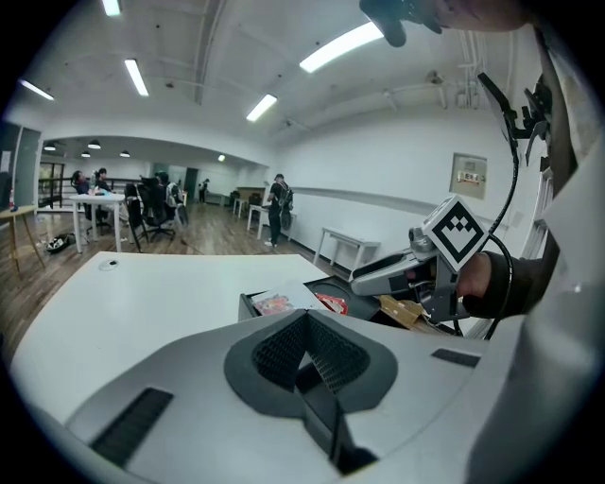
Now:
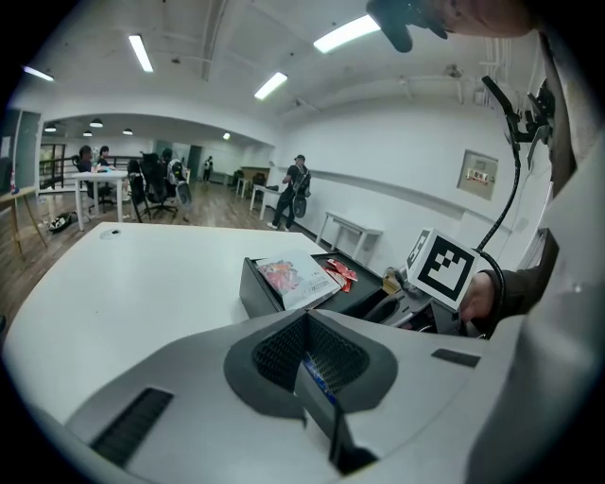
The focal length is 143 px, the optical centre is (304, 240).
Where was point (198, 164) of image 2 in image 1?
[194, 186]
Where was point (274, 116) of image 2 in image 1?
[266, 137]
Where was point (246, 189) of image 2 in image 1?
[242, 209]
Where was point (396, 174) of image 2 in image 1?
[388, 185]
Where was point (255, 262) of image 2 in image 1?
[251, 298]
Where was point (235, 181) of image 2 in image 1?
[232, 202]
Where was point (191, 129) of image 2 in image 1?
[186, 151]
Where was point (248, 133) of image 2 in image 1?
[241, 155]
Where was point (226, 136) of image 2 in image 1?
[221, 158]
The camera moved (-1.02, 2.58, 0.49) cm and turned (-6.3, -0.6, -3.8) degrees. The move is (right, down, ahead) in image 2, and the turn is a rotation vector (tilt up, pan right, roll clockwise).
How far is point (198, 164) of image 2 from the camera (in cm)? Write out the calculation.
In image 1: (194, 186)
Lens distortion: too large to triangulate
Estimated depth ≈ 409.1 cm
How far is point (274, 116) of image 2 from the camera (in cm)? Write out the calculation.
In image 1: (266, 137)
Lens distortion: too large to triangulate
Estimated depth ≈ 348.5 cm
